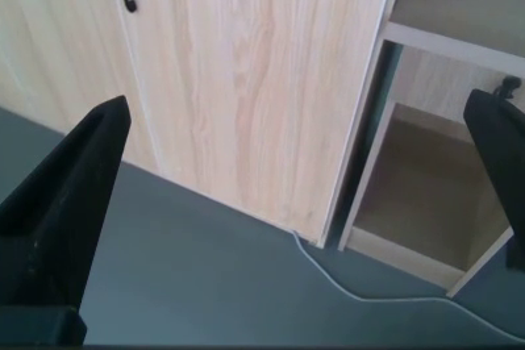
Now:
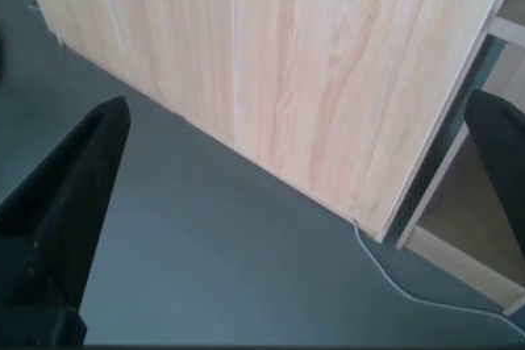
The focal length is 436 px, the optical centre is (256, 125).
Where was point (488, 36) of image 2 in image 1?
[385, 41]
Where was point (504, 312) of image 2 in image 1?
[448, 294]
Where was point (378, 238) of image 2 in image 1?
[319, 244]
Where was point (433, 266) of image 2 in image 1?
[376, 262]
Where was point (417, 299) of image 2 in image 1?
[365, 299]
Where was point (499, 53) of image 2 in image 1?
[398, 57]
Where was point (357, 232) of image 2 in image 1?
[298, 241]
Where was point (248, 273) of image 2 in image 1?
[192, 306]
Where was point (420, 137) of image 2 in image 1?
[339, 145]
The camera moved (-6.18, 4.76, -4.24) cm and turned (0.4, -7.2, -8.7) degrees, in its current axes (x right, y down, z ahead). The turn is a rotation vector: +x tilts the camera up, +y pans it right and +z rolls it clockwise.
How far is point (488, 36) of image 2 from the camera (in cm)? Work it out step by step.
Match in image 1: (385, 41)
Lens distortion: small
Corrected for the turn = (385, 41) rotated by (-0.4, 7.2, 8.7) degrees = (459, 66)
Parallax in y = 66 - 36 = 30 px
Pixels from centre = 66 - 125 = -59 px
Depth = (focal length × move down - pixels from centre × move ahead) / parallax = (436 × 4.76 - (-59) × (-4.24)) / 30 = (2075.36 - 250.16) / 30 = 1825.2 / 30 = 60.8 cm
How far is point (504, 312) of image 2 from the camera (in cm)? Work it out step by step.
Match in image 1: (448, 294)
Lens distortion: small
Corrected for the turn = (448, 294) rotated by (-0.4, 7.2, 8.7) degrees = (487, 342)
Parallax in y = 342 - 312 = 30 px
Pixels from centre = 342 - 125 = 217 px
Depth = (focal length × move down - pixels from centre × move ahead) / parallax = (436 × 4.76 - 217 × (-4.24)) / 30 = (2075.36 - (-920.08)) / 30 = 2995.44 / 30 = 99.8 cm
